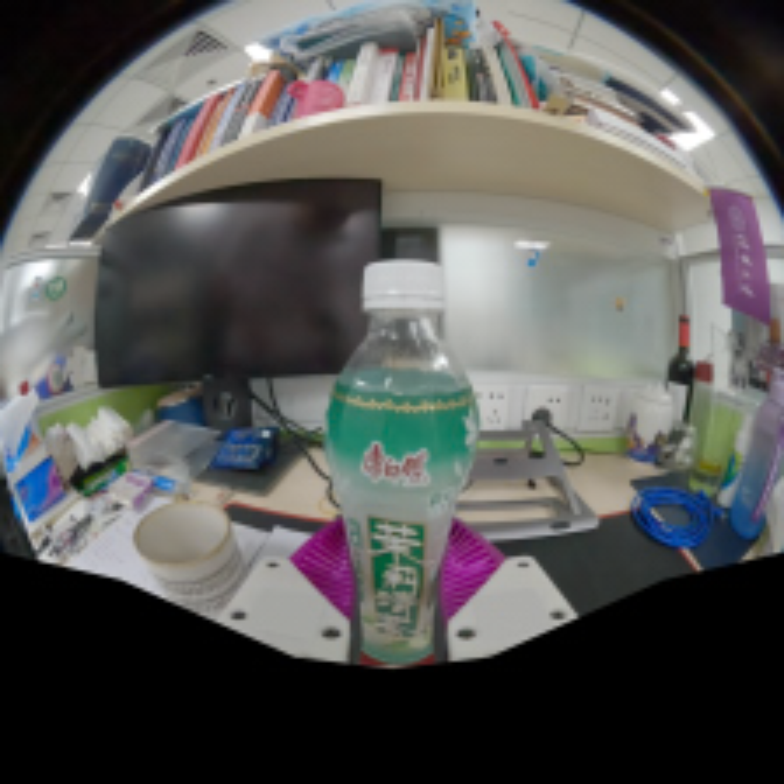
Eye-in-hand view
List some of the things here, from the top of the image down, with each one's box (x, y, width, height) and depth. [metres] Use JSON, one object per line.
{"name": "black monitor", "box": [94, 178, 288, 210], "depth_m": 0.406}
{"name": "white power socket", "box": [472, 385, 39, 45], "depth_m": 0.507}
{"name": "white power socket", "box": [578, 385, 42, 49], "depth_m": 0.482}
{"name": "white power socket", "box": [525, 385, 45, 42], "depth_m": 0.490}
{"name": "white ceramic cup", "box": [133, 500, 112, 112], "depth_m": 0.194}

